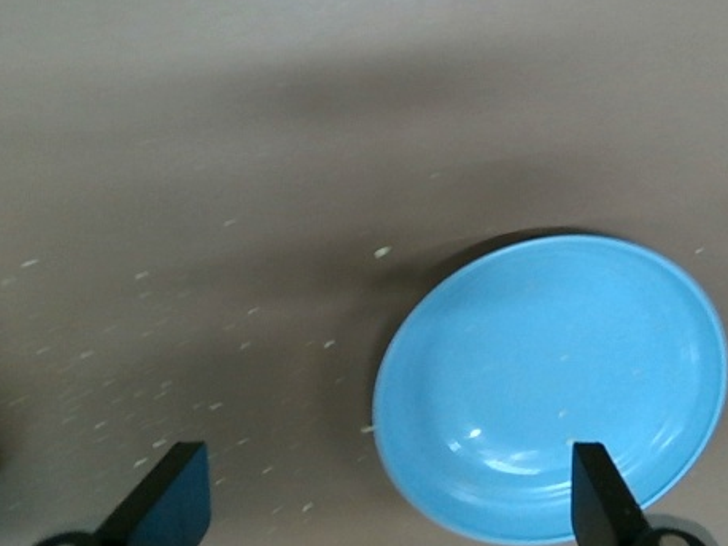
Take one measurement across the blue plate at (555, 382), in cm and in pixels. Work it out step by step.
True span ≈ 19.9 cm
Edges: (383, 461), (717, 315)
Apparent span = √((717 − 383)² + (461 − 315)²) = 365 px
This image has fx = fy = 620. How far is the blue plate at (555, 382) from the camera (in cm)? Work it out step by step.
Depth = focal length × true span / apparent span = 620 × 19.9 / 365 = 33.8 cm
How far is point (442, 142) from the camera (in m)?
0.313
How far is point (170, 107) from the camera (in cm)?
29.5
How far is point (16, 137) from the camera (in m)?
0.292
